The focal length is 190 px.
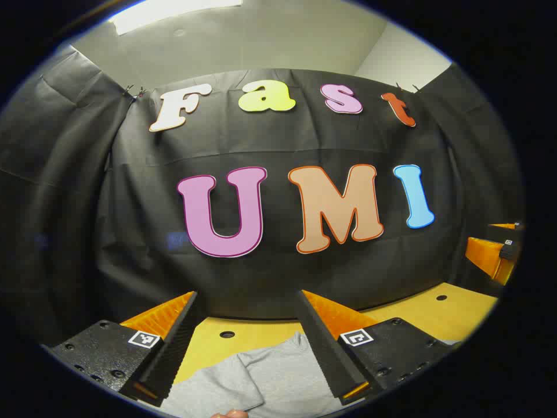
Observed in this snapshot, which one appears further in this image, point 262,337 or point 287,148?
point 287,148

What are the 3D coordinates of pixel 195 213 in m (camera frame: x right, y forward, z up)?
(-0.276, 0.578, -0.016)

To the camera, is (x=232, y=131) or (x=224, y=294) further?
(x=232, y=131)

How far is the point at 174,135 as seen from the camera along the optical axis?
63.4cm

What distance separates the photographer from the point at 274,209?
59.9 cm

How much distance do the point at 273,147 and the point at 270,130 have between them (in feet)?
0.297

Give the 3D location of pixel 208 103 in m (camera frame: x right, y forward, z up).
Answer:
(-0.303, 0.689, 0.567)

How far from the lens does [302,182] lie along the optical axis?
0.616m

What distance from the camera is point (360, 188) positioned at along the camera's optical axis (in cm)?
62.9

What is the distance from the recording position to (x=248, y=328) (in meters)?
0.508

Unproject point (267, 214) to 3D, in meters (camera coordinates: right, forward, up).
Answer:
(-0.034, 0.594, -0.020)

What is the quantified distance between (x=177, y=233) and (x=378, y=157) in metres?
0.839

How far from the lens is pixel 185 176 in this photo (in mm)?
603

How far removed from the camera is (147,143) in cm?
61.0

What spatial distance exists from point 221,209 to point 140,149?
494mm

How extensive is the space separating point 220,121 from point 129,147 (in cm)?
43.4

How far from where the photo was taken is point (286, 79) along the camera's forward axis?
752 millimetres

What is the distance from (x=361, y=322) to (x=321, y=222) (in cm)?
52.6

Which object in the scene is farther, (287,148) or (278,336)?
(287,148)

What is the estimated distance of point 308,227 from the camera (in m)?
0.597

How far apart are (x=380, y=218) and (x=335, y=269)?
25.9 centimetres
